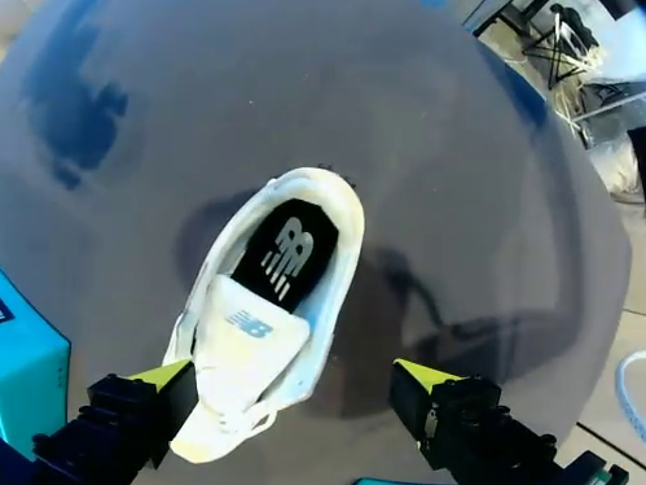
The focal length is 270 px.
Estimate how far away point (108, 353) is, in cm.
24.8
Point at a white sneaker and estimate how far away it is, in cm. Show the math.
Pixel: (255, 324)
Edge pixels: (195, 287), (329, 347)
Size in pixels = sqrt((329 - 195)^2 + (347 - 287)^2) = 147 px
Real size: about 8.9 cm
Depth = focal length * real size / size in pixels = 270 * 8.9 / 147 = 16.3 cm
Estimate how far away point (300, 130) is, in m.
0.243
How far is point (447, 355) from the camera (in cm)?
26.0
